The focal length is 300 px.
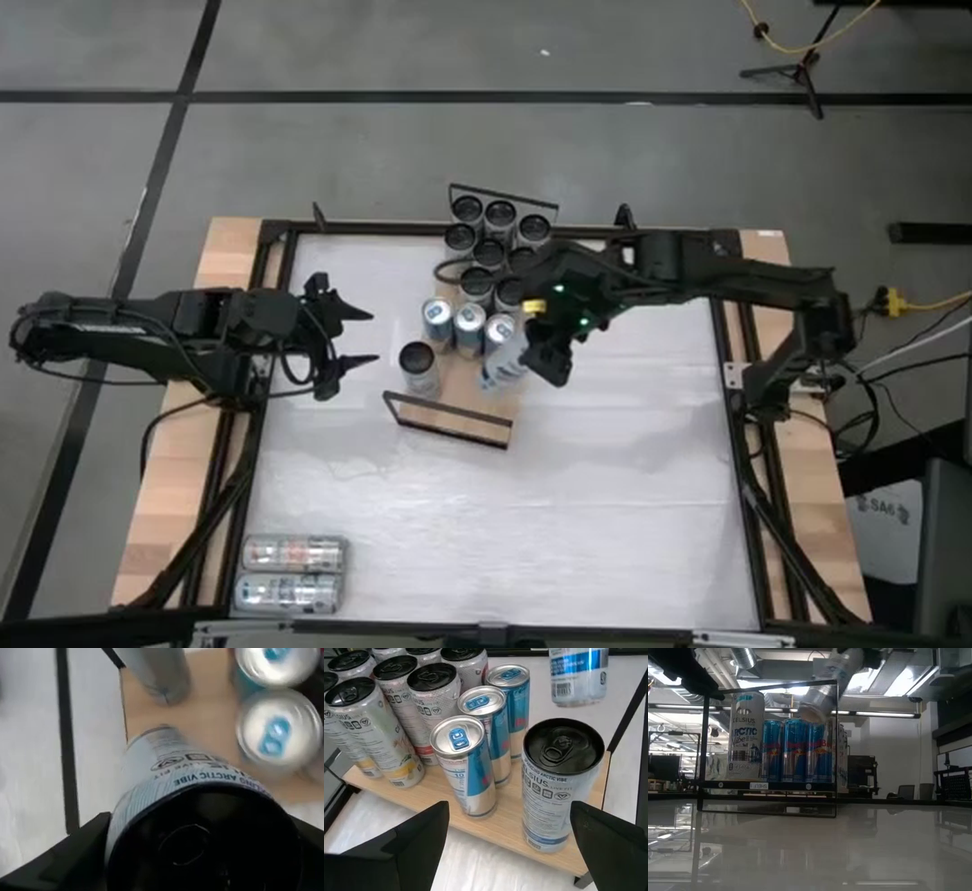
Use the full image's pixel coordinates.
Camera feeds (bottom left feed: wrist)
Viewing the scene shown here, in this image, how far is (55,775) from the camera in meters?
0.429

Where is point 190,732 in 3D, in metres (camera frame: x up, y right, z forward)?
(0.042, 0.034, 0.341)

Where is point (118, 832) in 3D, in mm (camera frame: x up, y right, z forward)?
(-17, -12, 79)

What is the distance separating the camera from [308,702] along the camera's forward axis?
18.6 cm

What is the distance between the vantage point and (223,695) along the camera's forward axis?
339 mm

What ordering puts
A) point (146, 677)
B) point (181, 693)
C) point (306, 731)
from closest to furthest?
point (306, 731) < point (146, 677) < point (181, 693)

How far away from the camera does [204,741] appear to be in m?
0.336

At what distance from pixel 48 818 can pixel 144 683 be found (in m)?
0.245

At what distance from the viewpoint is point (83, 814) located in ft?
1.338

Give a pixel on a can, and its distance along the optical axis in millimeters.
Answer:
(194, 840), 89 millimeters

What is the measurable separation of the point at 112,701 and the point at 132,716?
0.260 ft

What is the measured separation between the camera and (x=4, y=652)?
0.490m

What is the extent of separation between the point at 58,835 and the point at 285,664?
0.354 meters

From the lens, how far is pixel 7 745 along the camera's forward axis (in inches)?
18.10

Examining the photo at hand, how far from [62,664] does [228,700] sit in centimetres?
26.9

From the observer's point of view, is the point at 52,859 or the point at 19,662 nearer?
the point at 52,859

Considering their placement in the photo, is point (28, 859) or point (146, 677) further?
point (28, 859)

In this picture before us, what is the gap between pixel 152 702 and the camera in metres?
0.359
